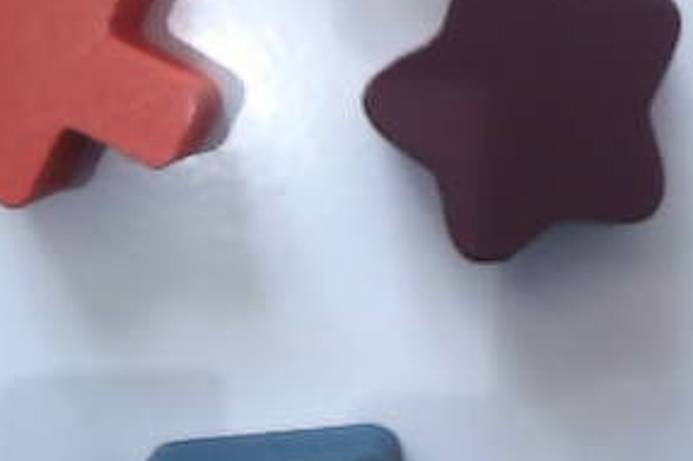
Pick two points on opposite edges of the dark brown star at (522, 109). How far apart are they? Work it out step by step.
Actual span ≈ 3.1 cm
Edge pixels: (397, 63), (659, 161)
Span in pixels = √((659 - 397)² + (161 - 63)²) = 280 px
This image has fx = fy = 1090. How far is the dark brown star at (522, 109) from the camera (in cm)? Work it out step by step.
Distance from the camera = focal length · actual span / span in pixels = 1090 · 3.1 / 280 = 12.1 cm
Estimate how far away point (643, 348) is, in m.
0.14
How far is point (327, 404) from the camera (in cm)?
14.5
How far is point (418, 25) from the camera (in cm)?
13.0
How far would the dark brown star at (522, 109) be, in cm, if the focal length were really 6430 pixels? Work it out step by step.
Distance from the camera = focal length · actual span / span in pixels = 6430 · 3.1 / 280 = 71.2 cm
